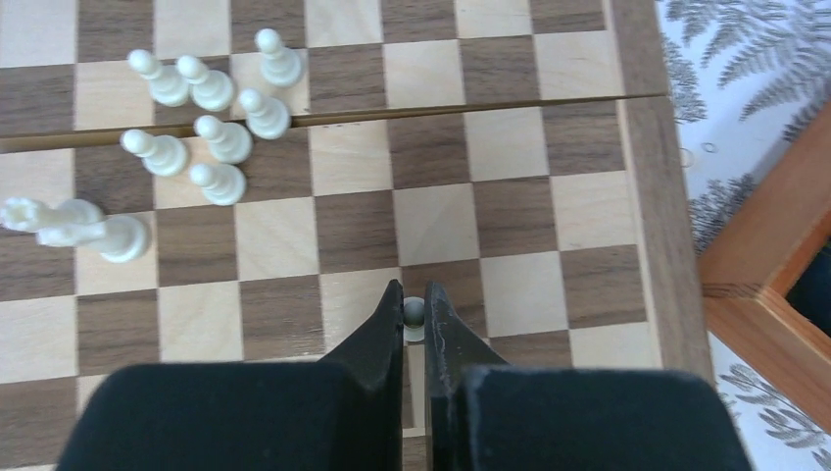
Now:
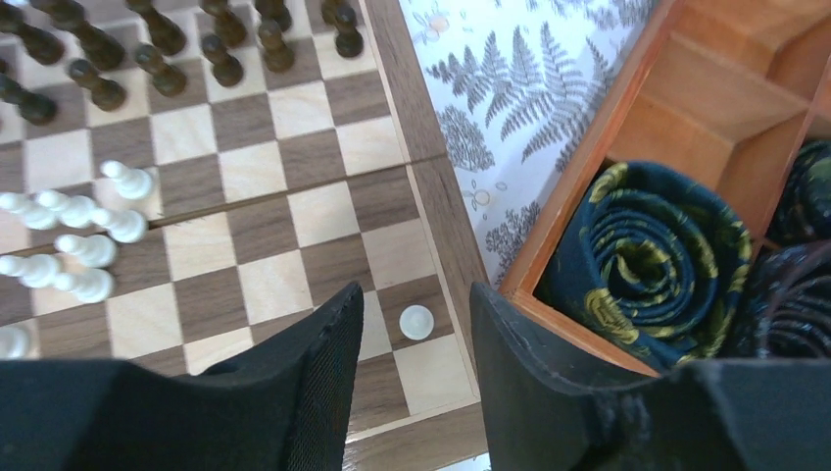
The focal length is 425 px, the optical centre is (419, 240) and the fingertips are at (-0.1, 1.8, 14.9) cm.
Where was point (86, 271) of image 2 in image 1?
[219, 166]
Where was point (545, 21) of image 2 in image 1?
out of view
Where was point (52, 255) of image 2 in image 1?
[180, 139]
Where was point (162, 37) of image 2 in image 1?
out of view
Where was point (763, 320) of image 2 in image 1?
out of view
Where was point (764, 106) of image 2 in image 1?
out of view
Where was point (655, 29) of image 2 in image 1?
out of view
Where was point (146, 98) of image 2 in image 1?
out of view
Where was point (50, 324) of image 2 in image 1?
[170, 221]
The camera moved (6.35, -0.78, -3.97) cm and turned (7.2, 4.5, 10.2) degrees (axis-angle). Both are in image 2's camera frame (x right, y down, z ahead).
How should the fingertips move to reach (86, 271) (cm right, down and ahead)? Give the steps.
Same point in image 1: (219, 166)
Lens distortion: small
Corrected for the turn = (219, 166) rotated by (-7.2, -4.5, -10.2) degrees = (173, 259)
Disparity in x = 173 − 86 = 87 px
Pixels from centre = 173 − 419 = -246 px
Depth = (focal length × move right − pixels from centre × move ahead) / disparity = (425 × 6.35 − (-246) × (-3.97)) / 87 = (2698.75 − 976.62) / 87 = 1722.13 / 87 = 19.8 cm
Right of the camera ≈ -15.8 cm
Down from the camera ≈ 1.5 cm
From the fingertips = (right, down, depth) − fingertips = (-15.8, 1.5, 19.8) − (-0.1, 1.8, 14.9) = (-15.7, -0.3, 4.9) cm
Would closing now pinch that exact spot? no
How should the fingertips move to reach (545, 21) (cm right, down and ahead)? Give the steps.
Same point in image 1: out of view, so can't triangulate
Depth by eye ≈ 28.1 cm
Right of the camera = (x − centre x) × depth / focal length = (545 − 419) × 28.1 / 425 = 8.3 cm
Down from the camera = (y − centre y) × depth / focal length = (21 − 240) × 28.1 / 425 = -14.5 cm
From the fingertips = (right, down, depth) − fingertips = (8.3, -14.5, 28.1) − (-0.1, 1.8, 14.9) = (8.4, -16.3, 13.2) cm
Would closing now pinch that exact spot? no
